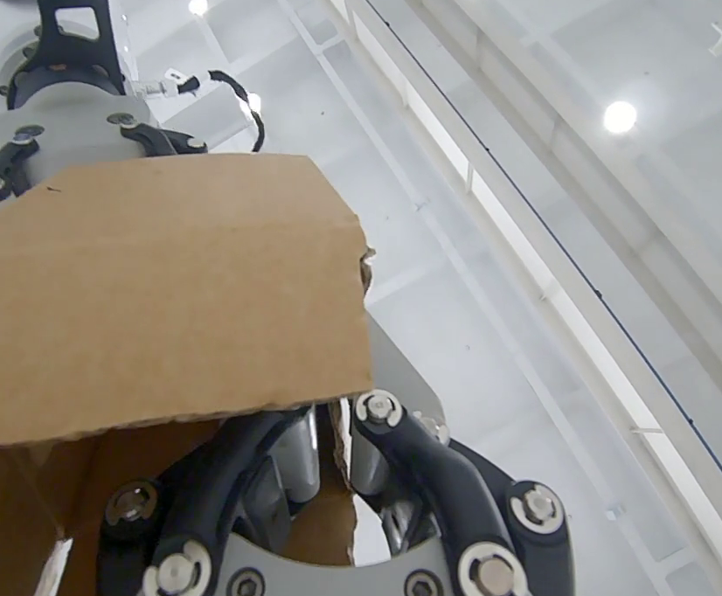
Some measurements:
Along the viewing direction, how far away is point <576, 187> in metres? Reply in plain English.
Point <576, 187> lies at roughly 3.69 m from the camera.
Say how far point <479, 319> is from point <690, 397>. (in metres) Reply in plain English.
Taking depth into account, point <479, 319> and point <690, 397> are 1.71 m apart.
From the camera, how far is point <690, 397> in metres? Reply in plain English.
Point <690, 397> sits 3.31 m from the camera.
